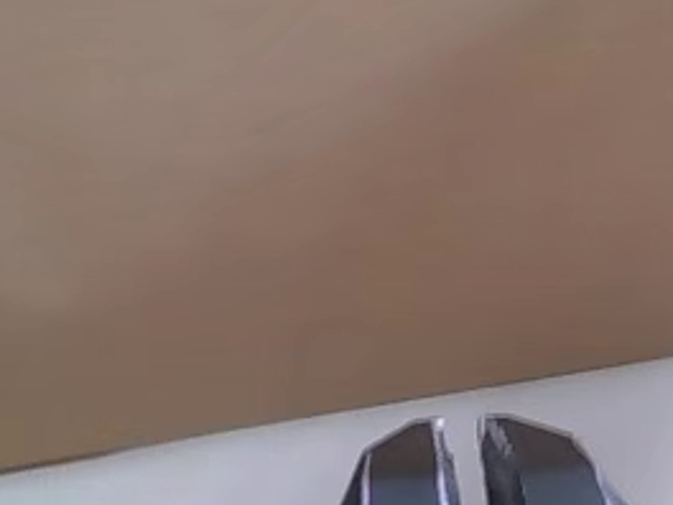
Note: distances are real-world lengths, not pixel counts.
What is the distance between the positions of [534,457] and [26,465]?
167 millimetres

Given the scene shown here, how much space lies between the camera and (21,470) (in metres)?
0.220

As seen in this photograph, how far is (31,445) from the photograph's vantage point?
0.220m

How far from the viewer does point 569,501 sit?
75 mm

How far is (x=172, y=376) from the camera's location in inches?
8.38

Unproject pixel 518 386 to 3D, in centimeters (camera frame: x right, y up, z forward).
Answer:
(3.8, -2.8, 20.5)

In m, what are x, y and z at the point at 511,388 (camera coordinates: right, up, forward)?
(0.036, -0.029, 0.205)

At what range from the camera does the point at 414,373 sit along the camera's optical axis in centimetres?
20.8

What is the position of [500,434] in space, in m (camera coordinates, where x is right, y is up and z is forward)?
(0.015, -0.016, 0.087)

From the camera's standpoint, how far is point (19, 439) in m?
0.219

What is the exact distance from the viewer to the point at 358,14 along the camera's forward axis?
0.576 ft

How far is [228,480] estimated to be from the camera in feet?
0.670

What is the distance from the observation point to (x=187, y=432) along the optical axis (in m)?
0.218

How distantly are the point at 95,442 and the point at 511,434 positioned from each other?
0.499 feet
